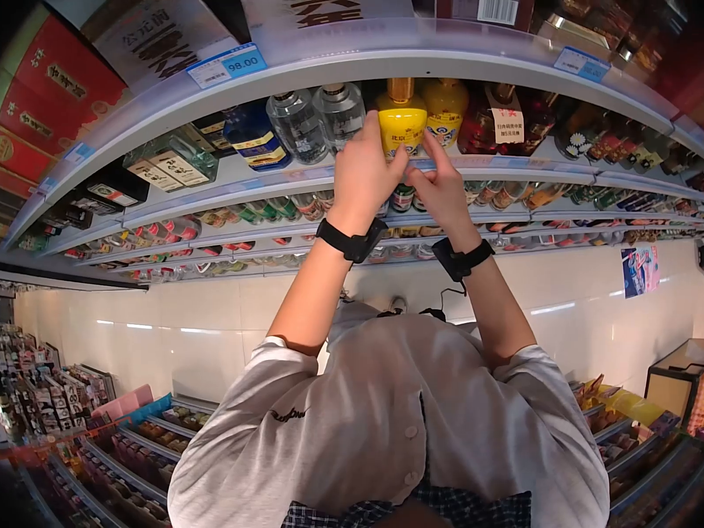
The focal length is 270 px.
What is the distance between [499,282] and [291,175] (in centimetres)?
38.2

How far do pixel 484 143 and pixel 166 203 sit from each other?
65.7 centimetres

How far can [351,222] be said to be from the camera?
33.1cm

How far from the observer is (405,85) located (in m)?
0.295

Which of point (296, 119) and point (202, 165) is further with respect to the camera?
point (202, 165)

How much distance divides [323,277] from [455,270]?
0.192m

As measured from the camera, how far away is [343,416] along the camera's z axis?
0.205m

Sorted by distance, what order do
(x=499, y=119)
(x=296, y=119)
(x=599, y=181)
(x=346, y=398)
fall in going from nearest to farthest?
1. (x=346, y=398)
2. (x=499, y=119)
3. (x=296, y=119)
4. (x=599, y=181)

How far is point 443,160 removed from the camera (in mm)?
351

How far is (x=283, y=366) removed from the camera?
313mm

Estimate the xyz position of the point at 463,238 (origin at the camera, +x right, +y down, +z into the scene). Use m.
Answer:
(0.150, -0.034, 0.342)

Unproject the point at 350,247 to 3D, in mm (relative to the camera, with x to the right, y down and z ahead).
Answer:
(-1, -21, 343)

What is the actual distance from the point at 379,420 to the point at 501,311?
23.3 centimetres

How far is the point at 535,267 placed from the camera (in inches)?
54.61

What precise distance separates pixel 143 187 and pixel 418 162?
0.647 metres

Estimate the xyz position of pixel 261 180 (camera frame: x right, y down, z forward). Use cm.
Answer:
(-16.7, -15.3, 46.6)

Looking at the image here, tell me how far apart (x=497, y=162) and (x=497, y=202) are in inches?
14.41

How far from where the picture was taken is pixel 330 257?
1.117 ft

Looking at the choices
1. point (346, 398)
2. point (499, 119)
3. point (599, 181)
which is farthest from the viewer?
point (599, 181)

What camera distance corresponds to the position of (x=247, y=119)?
0.353 meters

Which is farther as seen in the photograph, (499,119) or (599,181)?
(599,181)

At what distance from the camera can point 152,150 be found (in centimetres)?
36.4
